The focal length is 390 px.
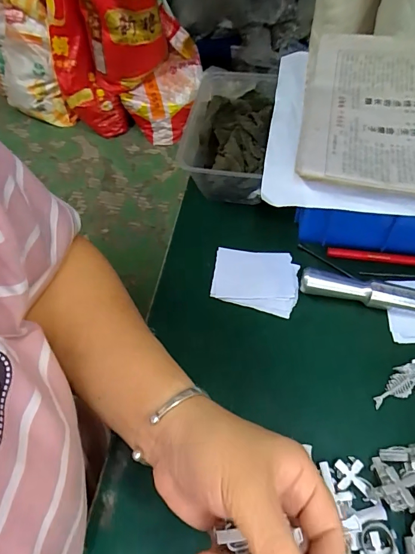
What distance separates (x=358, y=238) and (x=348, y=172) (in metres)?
0.10

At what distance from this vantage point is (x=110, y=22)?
1.63 meters

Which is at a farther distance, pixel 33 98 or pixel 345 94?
pixel 33 98

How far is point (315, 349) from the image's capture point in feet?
1.10

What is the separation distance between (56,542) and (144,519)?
0.310ft

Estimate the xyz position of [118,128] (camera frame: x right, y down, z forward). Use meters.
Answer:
(-0.401, -0.668, 1.760)

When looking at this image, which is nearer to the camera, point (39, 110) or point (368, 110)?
point (368, 110)

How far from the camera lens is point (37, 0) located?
71.03 inches

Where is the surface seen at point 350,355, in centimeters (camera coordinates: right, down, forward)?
(12.2, 6.7, 33.1)

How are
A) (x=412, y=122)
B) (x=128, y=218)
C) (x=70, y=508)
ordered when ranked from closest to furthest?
(x=70, y=508)
(x=412, y=122)
(x=128, y=218)

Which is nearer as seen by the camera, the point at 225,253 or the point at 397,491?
the point at 397,491

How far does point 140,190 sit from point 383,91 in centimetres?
126.4

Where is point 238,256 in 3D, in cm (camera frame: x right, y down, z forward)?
(3.1, -2.1, 38.9)

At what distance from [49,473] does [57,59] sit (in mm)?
1982

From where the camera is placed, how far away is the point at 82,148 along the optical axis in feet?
5.83

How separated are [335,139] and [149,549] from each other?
335mm

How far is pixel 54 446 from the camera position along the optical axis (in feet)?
0.65

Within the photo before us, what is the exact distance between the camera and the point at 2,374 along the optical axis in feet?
0.59

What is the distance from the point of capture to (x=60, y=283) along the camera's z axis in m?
0.28

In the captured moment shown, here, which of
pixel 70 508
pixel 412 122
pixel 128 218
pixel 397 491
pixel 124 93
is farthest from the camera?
pixel 124 93

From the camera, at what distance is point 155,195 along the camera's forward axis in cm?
150.2

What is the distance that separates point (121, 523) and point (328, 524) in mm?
152

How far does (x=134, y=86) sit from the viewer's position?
1.68 meters
